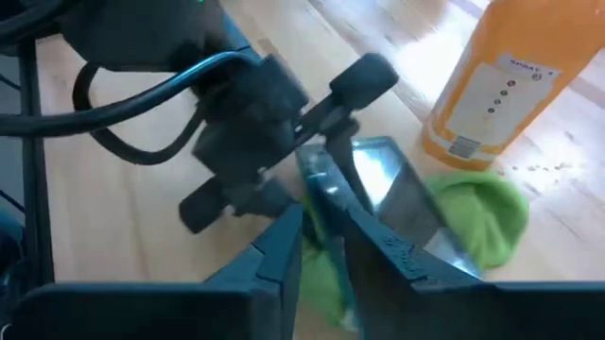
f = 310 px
- Want the orange bottle at (536, 42) farther from the image centre? Push it from which side, right or left?
- Left.
- Which side of centre, right or left, is the only one the lime-green microfiber cloth at (482, 203) is present in?
- Right.
